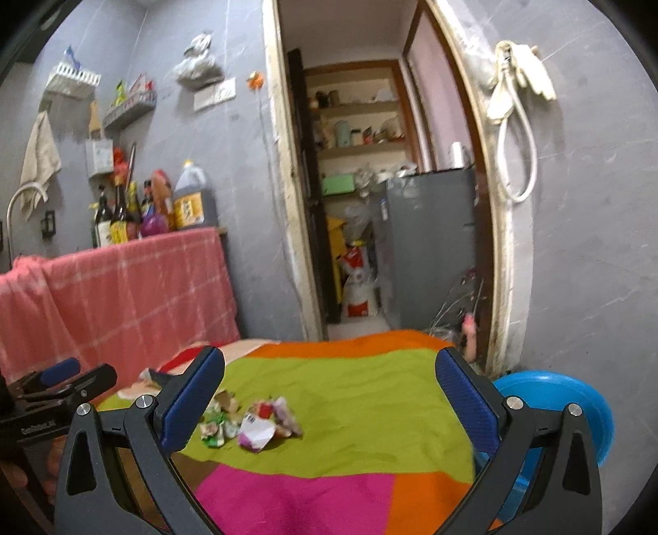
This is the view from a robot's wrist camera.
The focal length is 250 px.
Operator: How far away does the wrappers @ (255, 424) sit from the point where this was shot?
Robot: The distance from the camera to the wrappers @ (255, 424) is 21.8 centimeters.
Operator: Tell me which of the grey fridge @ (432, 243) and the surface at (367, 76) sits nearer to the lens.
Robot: The nearer to the camera, of the grey fridge @ (432, 243) and the surface at (367, 76), is the grey fridge @ (432, 243).
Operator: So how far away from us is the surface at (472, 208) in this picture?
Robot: The surface at (472, 208) lies at roughly 104.2 centimeters from the camera.
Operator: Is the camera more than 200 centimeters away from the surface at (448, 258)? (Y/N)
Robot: N
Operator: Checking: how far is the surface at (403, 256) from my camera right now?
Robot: The distance from the camera to the surface at (403, 256) is 112.0 centimeters.
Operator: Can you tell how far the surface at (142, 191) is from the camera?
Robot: From the viewpoint of this photo, the surface at (142, 191) is 77.9 centimeters away.
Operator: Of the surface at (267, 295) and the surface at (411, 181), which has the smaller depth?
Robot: Checking the surface at (267, 295) against the surface at (411, 181), the one with less depth is the surface at (267, 295).
